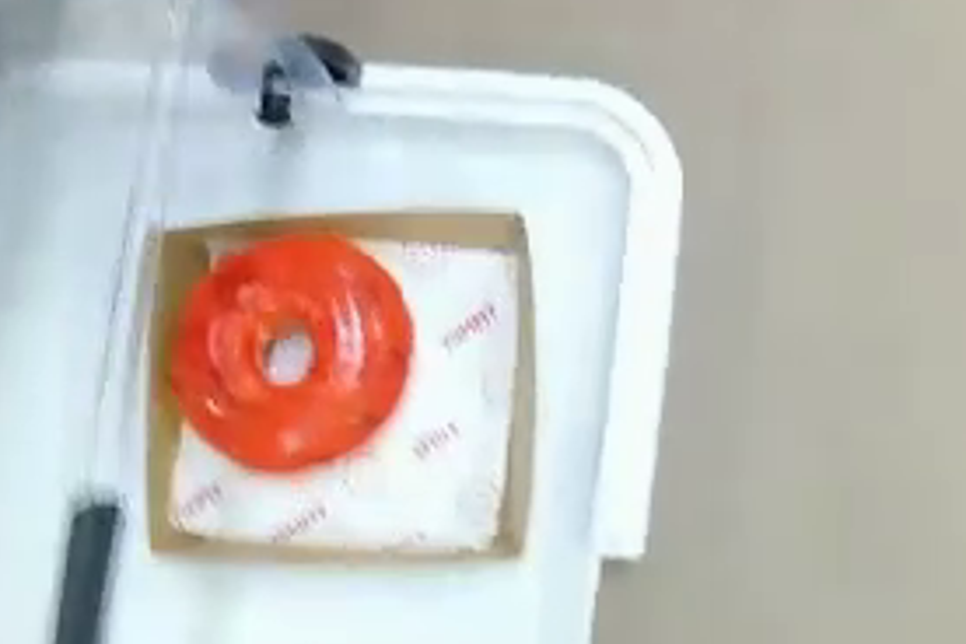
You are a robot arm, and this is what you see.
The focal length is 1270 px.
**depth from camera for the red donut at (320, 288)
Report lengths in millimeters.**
466 millimeters.

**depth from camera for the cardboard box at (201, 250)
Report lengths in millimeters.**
482 millimeters.

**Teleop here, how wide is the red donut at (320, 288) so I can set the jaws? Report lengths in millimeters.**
89 millimeters.

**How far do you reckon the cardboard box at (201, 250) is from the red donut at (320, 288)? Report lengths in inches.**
2.1 inches.

